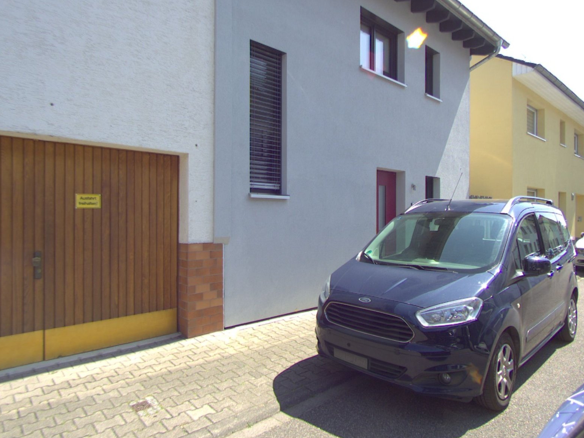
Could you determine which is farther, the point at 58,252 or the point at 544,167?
the point at 544,167

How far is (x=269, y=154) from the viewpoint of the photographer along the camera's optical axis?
18.8 ft

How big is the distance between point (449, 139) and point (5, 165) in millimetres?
8648

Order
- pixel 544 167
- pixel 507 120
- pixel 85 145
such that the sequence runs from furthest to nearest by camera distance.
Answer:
pixel 544 167 → pixel 507 120 → pixel 85 145

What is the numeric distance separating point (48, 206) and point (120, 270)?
99 centimetres

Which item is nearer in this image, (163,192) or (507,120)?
(163,192)

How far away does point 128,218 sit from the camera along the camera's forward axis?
4.26m

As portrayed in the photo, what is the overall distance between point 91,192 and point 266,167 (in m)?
2.57

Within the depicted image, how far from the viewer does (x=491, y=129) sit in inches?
471

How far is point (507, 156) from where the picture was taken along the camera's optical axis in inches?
458

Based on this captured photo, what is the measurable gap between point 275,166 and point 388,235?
205 cm

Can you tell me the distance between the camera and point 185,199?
463 centimetres

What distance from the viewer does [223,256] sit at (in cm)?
480

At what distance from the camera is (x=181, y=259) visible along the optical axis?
4.69 meters

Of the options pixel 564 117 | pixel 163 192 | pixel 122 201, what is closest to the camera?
pixel 122 201

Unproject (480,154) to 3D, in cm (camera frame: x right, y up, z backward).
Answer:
(608, 202, -1223)

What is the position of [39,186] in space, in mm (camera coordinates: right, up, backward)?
(-2572, 315, -3696)

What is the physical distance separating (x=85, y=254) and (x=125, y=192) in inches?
31.3

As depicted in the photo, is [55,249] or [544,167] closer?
[55,249]

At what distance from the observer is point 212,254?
470 cm

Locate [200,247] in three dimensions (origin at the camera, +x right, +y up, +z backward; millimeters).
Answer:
(-1136, -338, -4584)

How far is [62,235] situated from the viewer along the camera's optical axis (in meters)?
3.81

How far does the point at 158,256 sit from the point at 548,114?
49.1ft
